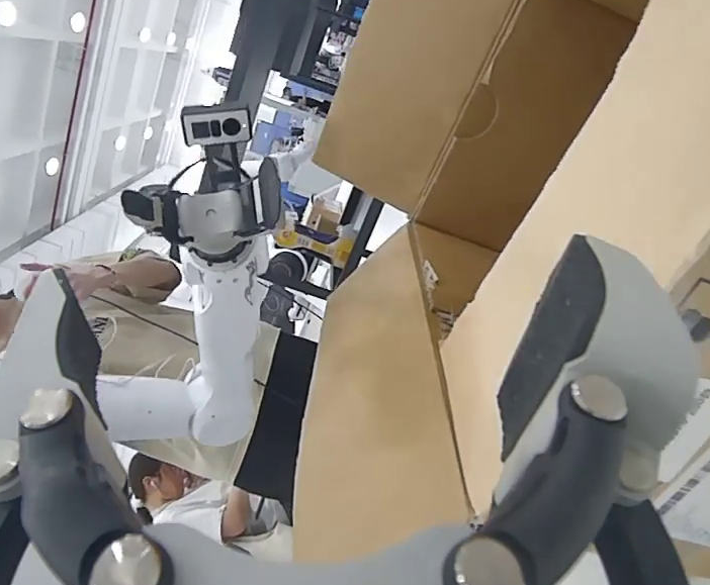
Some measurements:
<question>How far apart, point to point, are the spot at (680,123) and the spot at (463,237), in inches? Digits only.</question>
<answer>11.3</answer>
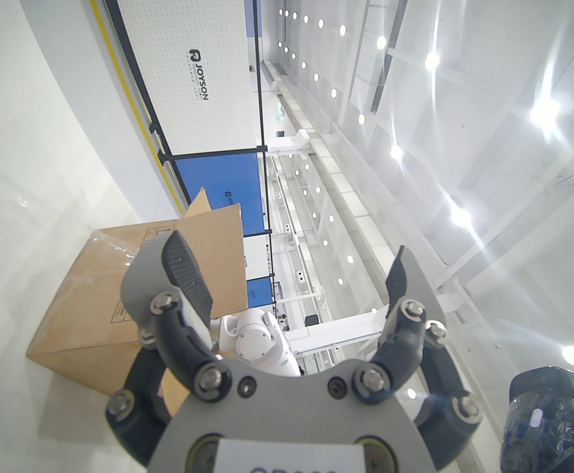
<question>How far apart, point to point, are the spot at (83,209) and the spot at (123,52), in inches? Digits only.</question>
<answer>86.1</answer>
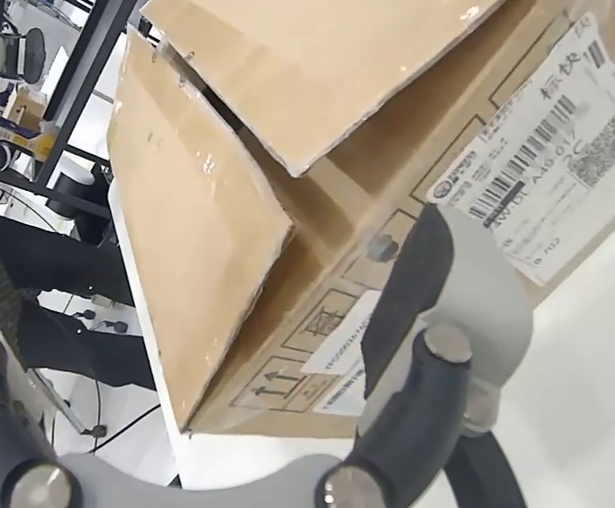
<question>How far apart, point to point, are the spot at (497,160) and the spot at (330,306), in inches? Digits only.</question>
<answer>3.0</answer>
